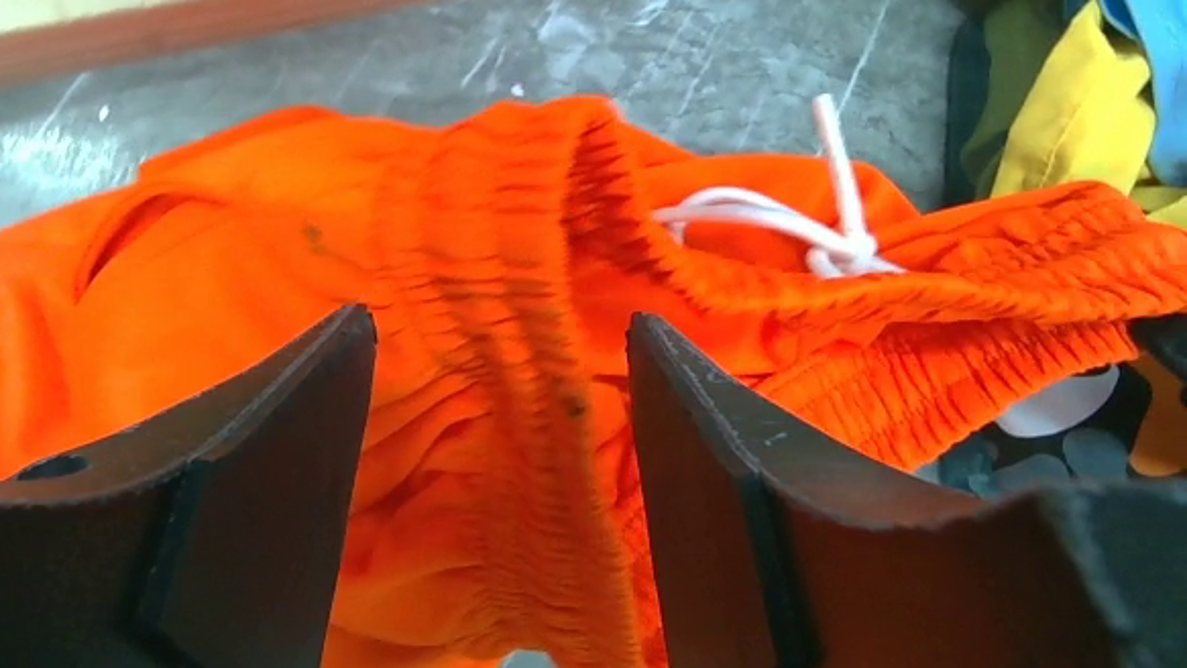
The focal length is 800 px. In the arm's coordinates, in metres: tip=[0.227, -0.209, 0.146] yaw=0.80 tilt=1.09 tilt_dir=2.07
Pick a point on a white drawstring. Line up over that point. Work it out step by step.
White drawstring: at (850, 249)
Spot straight below the gripper: (460, 327)
Offset right in the picture ≈ 0.128 m
Offset up in the picture ≈ 0.025 m
Picture right, in the arm's axes = (cos(yaw), sin(yaw)) = (cos(0.80), sin(0.80)) = (0.697, 0.717)
Picture up, in the arm's axes = (-sin(yaw), cos(yaw)) = (-0.717, 0.697)
Move = offset right × picture right + offset up × picture up = 0.128 × (0.697, 0.717) + 0.025 × (-0.717, 0.697) = (0.071, 0.109) m
Goal = tip + move = (0.227, -0.209) + (0.071, 0.109) = (0.298, -0.100) m
Distance to move = √(0.071² + 0.109²) = 0.130 m
Already lined up (within 0.02 m)? 0.130 ≥ 0.02, so no
